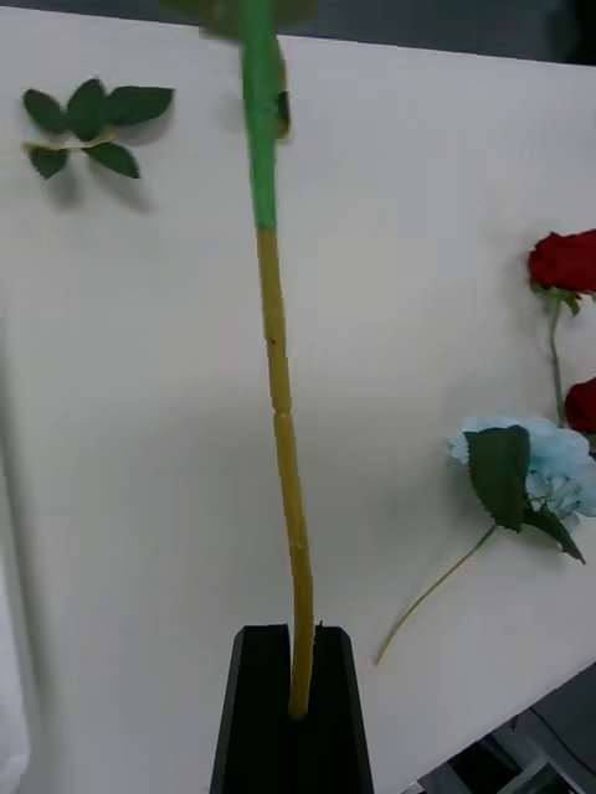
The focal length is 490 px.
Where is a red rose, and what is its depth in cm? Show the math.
Pixel: (574, 263)
Edges: (562, 236), (562, 288)
Size in pixels = 288 - 236 = 52 px
Actual size: about 5.7 cm
Depth = focal length * actual size / size in pixels = 490 * 5.7 / 52 = 53.7 cm
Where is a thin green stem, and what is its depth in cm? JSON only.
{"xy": [390, 638], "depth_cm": 44.4}
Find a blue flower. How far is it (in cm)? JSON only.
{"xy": [561, 473], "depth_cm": 45.6}
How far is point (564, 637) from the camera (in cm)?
52.2
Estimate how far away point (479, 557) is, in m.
0.49
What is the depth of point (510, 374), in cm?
54.5
